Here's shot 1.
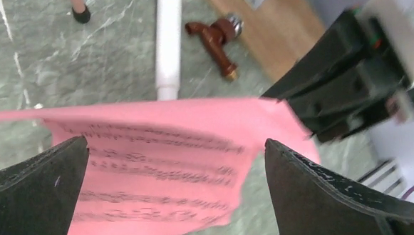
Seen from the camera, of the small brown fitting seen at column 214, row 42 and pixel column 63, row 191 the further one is the small brown fitting seen at column 214, row 42.
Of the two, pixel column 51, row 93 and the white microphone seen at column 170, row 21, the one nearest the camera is pixel column 51, row 93.
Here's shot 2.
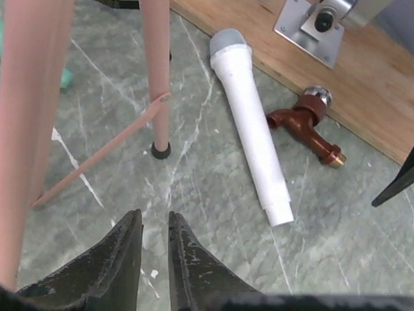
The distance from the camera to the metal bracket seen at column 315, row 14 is 54.6 centimeters.
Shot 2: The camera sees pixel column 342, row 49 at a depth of 59.5 centimeters.
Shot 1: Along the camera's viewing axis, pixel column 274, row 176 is 13.3 centimeters out.
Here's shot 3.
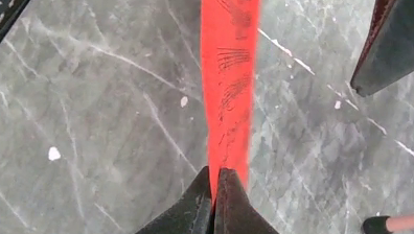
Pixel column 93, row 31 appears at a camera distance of 34.3 centimeters.
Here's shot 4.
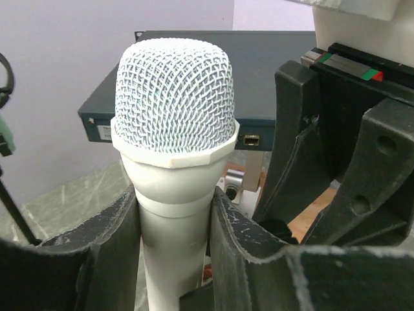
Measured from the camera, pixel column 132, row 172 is 9.9 centimeters away.
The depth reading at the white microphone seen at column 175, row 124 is 8.8 centimeters.
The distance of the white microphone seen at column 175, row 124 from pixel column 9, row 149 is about 25.5 centimeters.
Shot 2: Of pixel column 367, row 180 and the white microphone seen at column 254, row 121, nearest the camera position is the white microphone seen at column 254, row 121.
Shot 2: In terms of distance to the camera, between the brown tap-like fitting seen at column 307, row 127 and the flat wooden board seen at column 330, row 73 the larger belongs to the flat wooden board.
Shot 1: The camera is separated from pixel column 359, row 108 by 20.5 centimeters.
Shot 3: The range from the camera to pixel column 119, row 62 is 35.1 centimeters.
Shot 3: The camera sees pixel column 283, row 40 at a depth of 38.4 centimeters.
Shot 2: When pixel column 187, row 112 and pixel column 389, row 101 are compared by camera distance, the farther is pixel column 389, row 101.
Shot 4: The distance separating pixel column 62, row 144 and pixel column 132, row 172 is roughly 57.2 centimeters.
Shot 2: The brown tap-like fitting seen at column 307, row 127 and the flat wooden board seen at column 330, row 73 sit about 12.2 centimeters from each other.
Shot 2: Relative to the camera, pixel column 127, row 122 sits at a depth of 40.3 centimeters.
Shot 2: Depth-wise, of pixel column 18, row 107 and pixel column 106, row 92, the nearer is pixel column 18, row 107.
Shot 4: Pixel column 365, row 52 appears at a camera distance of 12.1 centimeters.
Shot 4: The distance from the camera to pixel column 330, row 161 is 17.6 centimeters.
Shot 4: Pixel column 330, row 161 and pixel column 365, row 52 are 7.3 centimeters apart.
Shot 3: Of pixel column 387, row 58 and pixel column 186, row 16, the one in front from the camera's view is pixel column 387, row 58.
